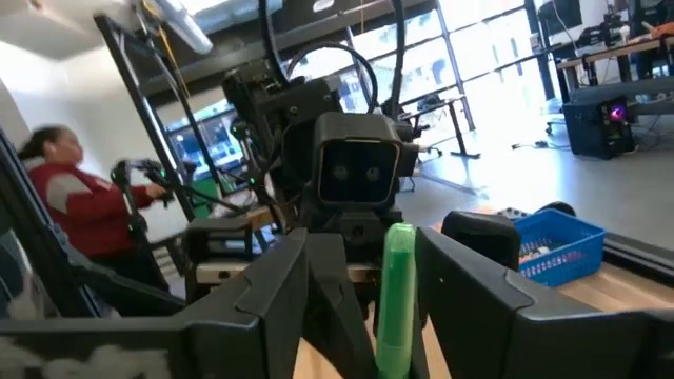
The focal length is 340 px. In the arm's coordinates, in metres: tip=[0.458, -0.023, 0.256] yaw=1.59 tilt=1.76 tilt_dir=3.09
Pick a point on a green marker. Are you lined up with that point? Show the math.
Green marker: pixel (398, 270)
Going straight down, the gripper lands at: (388, 299)
Error right in the picture ≈ 0.006 m
Error up in the picture ≈ -0.001 m
Picture right, in the arm's axes = (cos(yaw), sin(yaw)) = (cos(1.59), sin(1.59)) = (-0.019, 1.000)
Picture up, in the arm's axes = (-sin(yaw), cos(yaw)) = (-1.000, -0.019)
Move = error right × picture right + error up × picture up = 0.006 × (-0.019, 1.000) + (-0.001) × (-1.000, -0.019) = (0.001, 0.006) m
Target = tip + move = (0.458, -0.023) + (0.001, 0.006) = (0.459, -0.017) m
Length of the move = √(0.001² + 0.006²) = 0.006 m
Lined up (within 0.02 m)? 0.006 < 0.02, so yes
